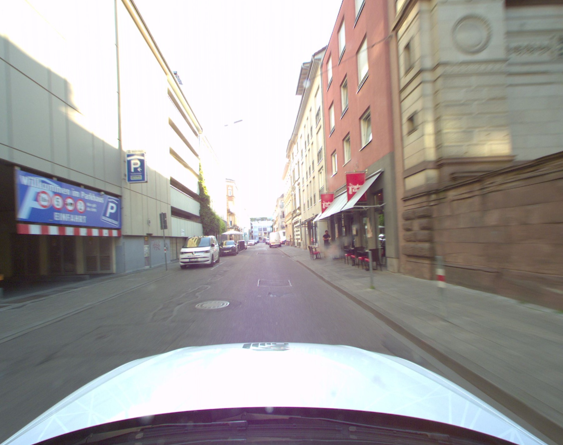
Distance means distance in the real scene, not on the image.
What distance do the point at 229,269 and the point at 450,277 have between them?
31.5ft

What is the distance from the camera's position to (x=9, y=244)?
44.1 feet

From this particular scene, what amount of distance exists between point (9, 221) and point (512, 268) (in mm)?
19974

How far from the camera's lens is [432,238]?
816 cm

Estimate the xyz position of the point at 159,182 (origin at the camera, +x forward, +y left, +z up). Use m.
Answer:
(19.30, 8.60, 2.77)

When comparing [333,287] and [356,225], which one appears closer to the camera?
[333,287]

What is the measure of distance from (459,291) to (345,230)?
9.51 meters

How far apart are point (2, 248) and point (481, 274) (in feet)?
65.5

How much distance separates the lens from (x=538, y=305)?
498 cm

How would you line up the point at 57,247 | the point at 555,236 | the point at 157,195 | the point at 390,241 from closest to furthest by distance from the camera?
the point at 555,236 → the point at 390,241 → the point at 57,247 → the point at 157,195

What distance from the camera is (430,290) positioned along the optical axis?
6824 mm

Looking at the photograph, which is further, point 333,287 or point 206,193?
point 206,193

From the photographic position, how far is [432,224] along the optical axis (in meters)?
8.15

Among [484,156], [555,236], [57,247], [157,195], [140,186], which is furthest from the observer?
[157,195]

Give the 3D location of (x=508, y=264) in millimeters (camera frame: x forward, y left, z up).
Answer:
(5754, -4351, -812)

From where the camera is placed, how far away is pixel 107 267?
1368 centimetres

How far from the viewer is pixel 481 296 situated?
19.3 feet

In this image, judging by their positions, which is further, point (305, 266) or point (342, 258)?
point (342, 258)

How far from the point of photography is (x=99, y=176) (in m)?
12.1

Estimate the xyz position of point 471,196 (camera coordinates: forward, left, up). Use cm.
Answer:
(674, -426, 56)

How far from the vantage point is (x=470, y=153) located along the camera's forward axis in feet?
26.8

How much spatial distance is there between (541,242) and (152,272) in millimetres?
14636

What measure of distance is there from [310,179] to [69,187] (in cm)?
1997
